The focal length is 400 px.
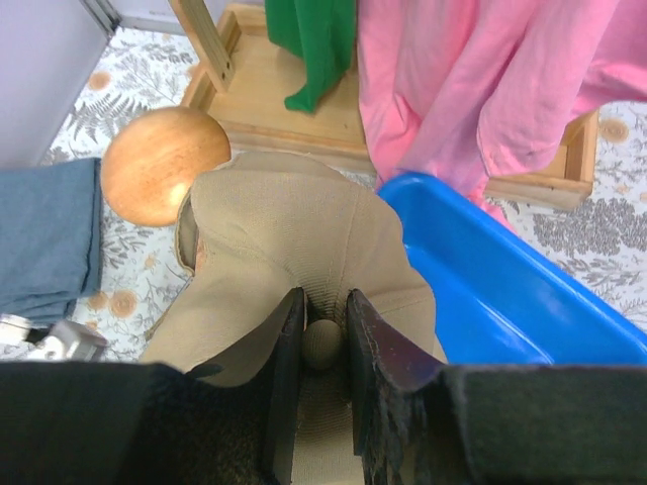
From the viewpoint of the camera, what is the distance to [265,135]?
549 millimetres

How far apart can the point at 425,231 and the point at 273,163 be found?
12.36 inches

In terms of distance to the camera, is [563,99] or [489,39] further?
[489,39]

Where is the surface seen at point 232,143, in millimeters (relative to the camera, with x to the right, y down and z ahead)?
(-142, -154, 592)

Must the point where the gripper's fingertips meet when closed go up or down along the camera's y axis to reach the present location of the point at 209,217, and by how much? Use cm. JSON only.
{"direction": "up", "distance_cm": 3.1}

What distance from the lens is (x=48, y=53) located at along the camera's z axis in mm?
661

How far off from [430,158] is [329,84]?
0.23 meters

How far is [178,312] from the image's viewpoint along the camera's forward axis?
0.537 feet

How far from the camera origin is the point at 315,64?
47.3 cm

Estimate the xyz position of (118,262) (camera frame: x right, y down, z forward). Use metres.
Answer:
(-0.300, 0.022, 0.566)

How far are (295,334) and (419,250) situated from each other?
0.43 metres

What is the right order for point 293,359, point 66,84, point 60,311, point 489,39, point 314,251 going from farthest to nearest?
1. point 66,84
2. point 60,311
3. point 489,39
4. point 314,251
5. point 293,359

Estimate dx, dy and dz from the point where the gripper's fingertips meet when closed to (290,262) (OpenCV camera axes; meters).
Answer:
(-0.014, -0.013, 0.007)

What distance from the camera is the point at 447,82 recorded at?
12.53 inches

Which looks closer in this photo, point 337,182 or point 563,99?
point 337,182

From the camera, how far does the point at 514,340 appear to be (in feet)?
1.53

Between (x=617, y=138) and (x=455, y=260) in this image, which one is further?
(x=617, y=138)

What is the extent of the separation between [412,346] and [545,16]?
8.90 inches

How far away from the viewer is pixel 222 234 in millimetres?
166

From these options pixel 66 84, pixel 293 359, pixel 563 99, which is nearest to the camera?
pixel 293 359

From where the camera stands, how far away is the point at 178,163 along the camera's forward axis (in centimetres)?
33.3

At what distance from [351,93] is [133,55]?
0.40 metres

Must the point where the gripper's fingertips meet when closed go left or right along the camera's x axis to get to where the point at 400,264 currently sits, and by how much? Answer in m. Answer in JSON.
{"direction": "right", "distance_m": 0.032}

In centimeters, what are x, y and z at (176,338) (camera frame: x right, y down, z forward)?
(-6.0, 3.7, 15.8)

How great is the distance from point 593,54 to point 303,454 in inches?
9.78

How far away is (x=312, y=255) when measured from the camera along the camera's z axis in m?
0.16

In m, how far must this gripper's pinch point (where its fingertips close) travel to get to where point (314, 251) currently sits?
0.02
